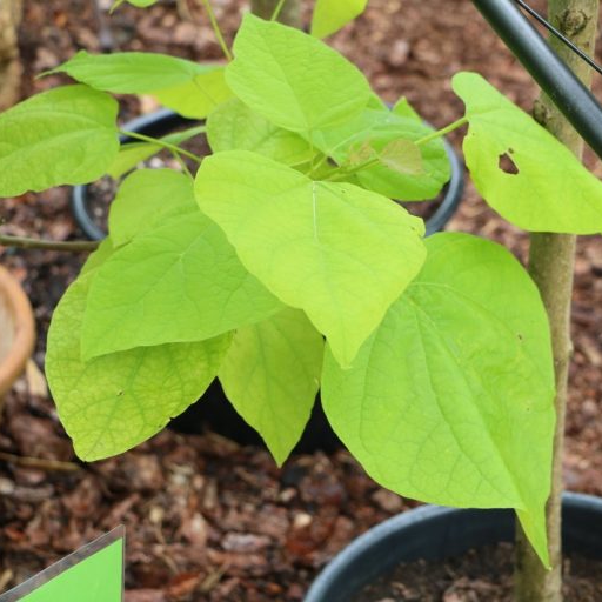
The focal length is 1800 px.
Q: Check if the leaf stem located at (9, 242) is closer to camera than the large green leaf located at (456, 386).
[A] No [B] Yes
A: [A]
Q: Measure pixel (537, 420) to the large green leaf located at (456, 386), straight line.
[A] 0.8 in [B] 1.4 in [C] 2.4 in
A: [C]
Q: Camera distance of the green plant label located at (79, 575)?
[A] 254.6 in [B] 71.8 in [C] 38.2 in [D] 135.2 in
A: [C]
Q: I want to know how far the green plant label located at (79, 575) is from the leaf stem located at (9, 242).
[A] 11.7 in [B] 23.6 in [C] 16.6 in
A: [A]
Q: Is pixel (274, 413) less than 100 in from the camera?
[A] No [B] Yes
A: [B]
